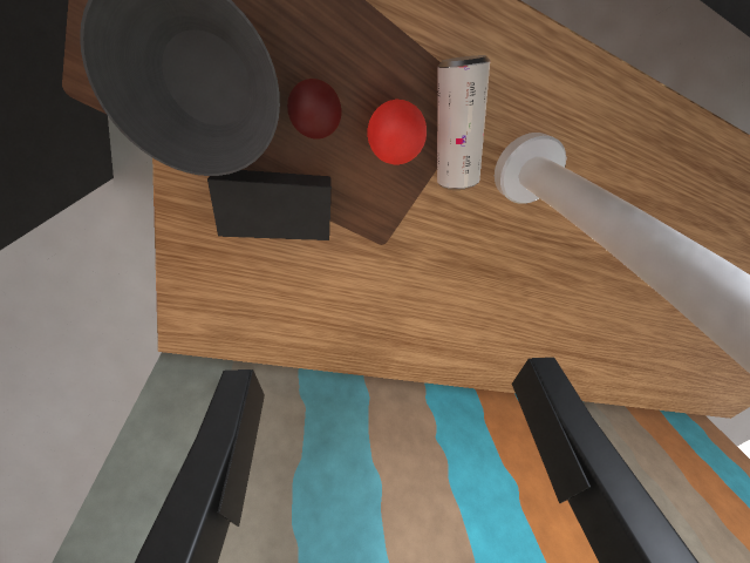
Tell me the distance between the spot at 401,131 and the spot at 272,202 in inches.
7
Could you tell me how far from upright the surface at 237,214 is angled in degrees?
90
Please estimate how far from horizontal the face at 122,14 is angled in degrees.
61
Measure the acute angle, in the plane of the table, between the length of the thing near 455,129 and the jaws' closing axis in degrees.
82
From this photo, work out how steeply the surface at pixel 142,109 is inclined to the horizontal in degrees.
61
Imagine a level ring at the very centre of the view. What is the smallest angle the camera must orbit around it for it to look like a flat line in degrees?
53
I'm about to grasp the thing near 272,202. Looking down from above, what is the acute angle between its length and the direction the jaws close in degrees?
6
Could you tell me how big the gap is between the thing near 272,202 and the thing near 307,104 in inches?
2
